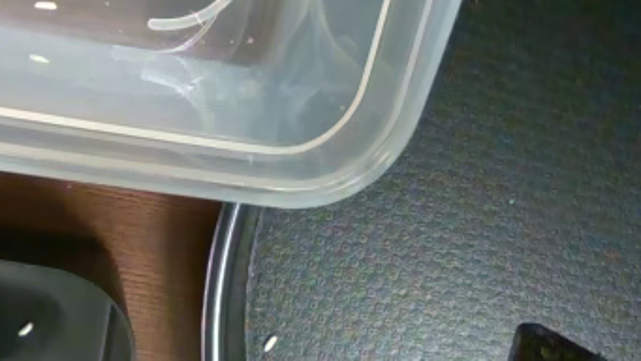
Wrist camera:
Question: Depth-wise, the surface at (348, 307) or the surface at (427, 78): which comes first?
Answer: The surface at (427, 78)

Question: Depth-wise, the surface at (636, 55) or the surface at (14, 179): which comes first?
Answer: The surface at (14, 179)

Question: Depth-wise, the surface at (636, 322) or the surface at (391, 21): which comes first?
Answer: The surface at (391, 21)

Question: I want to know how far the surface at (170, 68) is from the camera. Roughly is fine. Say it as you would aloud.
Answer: Nineteen centimetres

